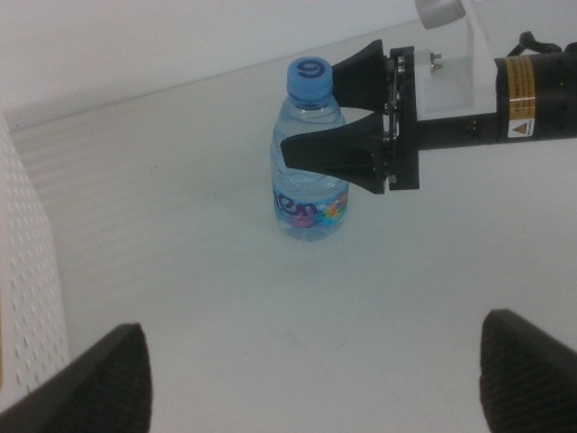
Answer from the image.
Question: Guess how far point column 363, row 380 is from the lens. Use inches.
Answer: 15.6 in

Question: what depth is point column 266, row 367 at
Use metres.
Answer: 0.407 m

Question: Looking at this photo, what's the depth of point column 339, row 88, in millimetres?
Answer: 395 mm

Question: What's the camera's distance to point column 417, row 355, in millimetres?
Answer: 407 mm

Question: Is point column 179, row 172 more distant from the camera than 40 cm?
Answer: Yes

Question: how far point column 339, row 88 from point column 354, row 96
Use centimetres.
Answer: 1.2 cm

